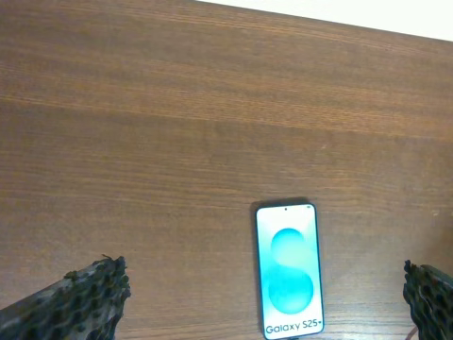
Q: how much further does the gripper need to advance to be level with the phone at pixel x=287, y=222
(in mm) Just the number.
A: 234
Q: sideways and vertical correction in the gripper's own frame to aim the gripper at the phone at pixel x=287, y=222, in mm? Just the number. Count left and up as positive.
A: -17, -146
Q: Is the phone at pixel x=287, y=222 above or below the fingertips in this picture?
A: above
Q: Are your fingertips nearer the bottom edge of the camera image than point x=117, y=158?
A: yes
